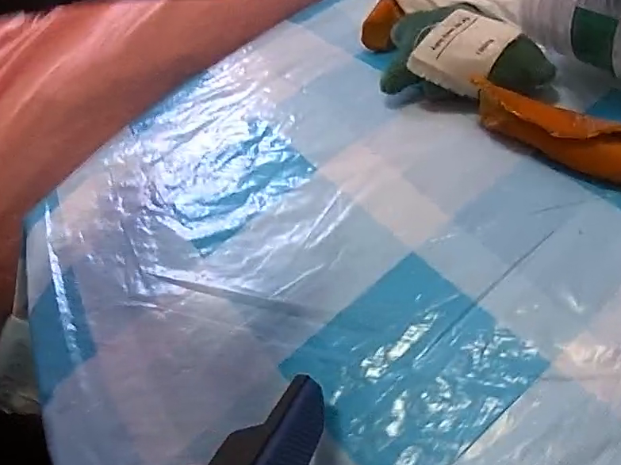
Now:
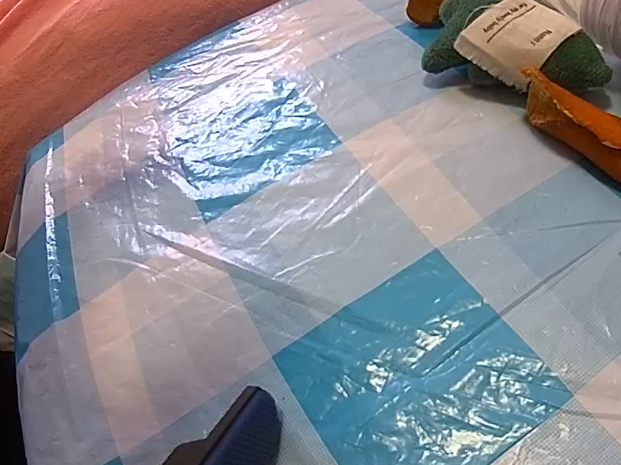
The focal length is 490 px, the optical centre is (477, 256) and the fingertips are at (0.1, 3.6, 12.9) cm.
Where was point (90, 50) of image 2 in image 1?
[72, 113]
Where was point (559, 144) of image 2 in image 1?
[513, 142]
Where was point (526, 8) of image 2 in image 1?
[468, 21]
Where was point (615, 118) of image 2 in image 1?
[561, 110]
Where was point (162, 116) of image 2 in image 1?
[149, 167]
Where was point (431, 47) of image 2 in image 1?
[388, 70]
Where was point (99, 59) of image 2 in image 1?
[82, 120]
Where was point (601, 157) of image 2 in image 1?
[552, 147]
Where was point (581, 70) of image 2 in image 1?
[526, 71]
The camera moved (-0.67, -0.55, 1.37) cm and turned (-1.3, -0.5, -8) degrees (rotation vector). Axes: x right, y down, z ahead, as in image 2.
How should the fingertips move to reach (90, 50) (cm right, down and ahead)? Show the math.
Match in image 1: (72, 113)
Lens distortion: significant, but it mostly cancels in the depth
With the camera's turn undone = (72, 113) rotated by (1.3, 0.5, 8) degrees = (100, 47)
Parallax in x = 100 - 90 = 10 px
Pixels from centre = 100 - 477 = -377 px
Depth = (focal length * move right - pixels from centre * move ahead) / parallax = (490 * (-0.67) - (-377) * 1.37) / 10 = (-328.3 - (-516.49)) / 10 = 188.19 / 10 = 18.8 cm
Right of the camera ≈ -21.4 cm
Down from the camera ≈ -11.4 cm
Offset = (right, down, depth) - fingertips = (-21.4, -11.4, 18.8) - (0.1, 3.6, 12.9) = (-21.5, -15.0, 5.9) cm
Would closing now pinch that exact spot? no
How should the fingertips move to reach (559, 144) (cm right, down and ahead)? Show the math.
Match in image 1: (513, 142)
Lens distortion: small
With the camera's turn undone = (513, 142) rotated by (1.3, 0.5, 8) degrees = (534, 137)
Parallax in x = 534 - 559 = -25 px
Pixels from centre = 534 - 477 = 57 px
Depth = (focal length * move right - pixels from centre * move ahead) / parallax = (490 * (-0.67) - 57 * 1.37) / (-25) = (-328.3 - 78.09) / (-25) = -406.39 / (-25) = 16.3 cm
Right of the camera = (x - centre x) * depth / focal length = (559 - 477) * 16.3 / 490 = 2.7 cm
Down from the camera = (y - centre y) * depth / focal length = (144 - 256) * 16.3 / 490 = -3.7 cm
Offset = (right, down, depth) - fingertips = (2.7, -3.7, 16.3) - (0.1, 3.6, 12.9) = (2.6, -7.3, 3.4) cm
Would closing now pinch that exact spot? no
